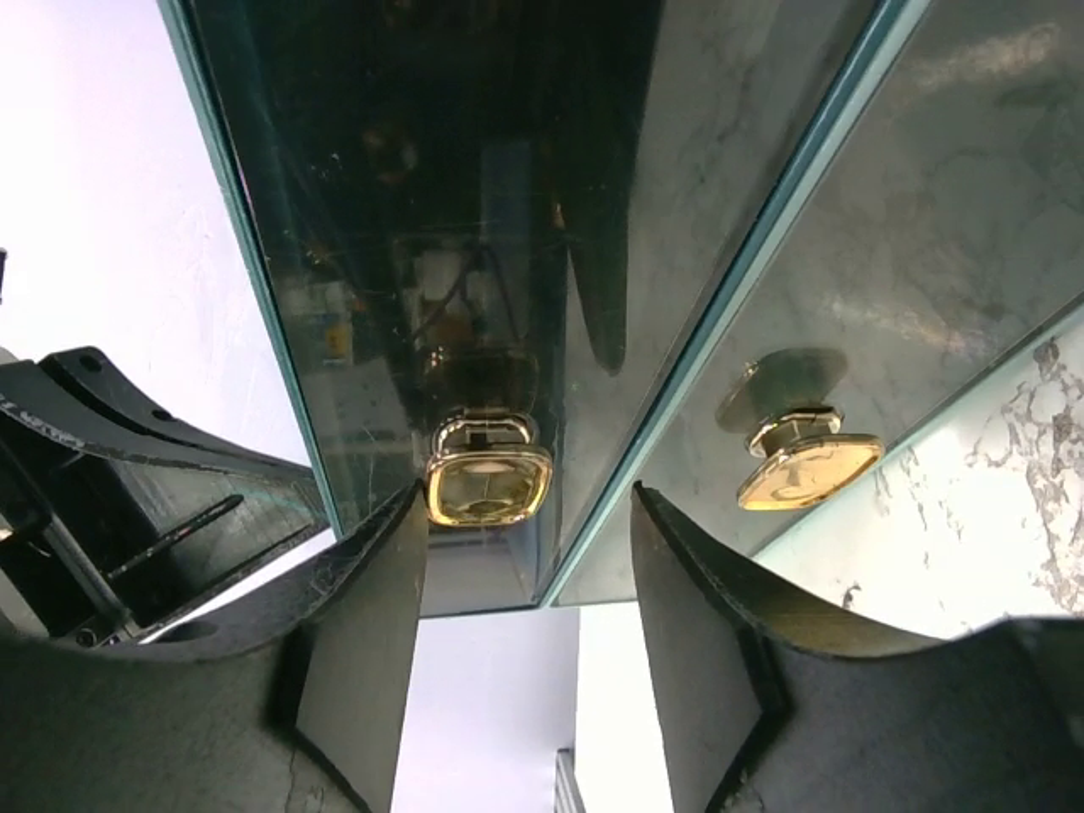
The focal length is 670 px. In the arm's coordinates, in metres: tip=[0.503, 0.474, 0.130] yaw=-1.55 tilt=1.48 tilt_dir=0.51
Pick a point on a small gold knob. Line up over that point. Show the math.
Small gold knob: at (815, 461)
Going straight down, the gripper lands at: (530, 500)
Offset right in the picture ~ 0.006 m
Offset up in the picture ~ 0.010 m
Picture right, in the arm's axes = (cos(yaw), sin(yaw)) = (cos(-1.55), sin(-1.55)) = (0.021, -1.000)
Picture up, in the arm's axes = (-sin(yaw), cos(yaw)) = (1.000, 0.021)
Move = offset right * picture right + offset up * picture up = 0.006 * (0.021, -1.000) + 0.010 * (1.000, 0.021) = (0.010, -0.006) m
Goal = tip + move = (0.503, 0.474) + (0.010, -0.006) = (0.513, 0.468) m
Length of the move = sqrt(0.010**2 + (-0.006)**2) = 0.012 m
Lined up before moving (within 0.02 m)? 0.012 < 0.02, so yes
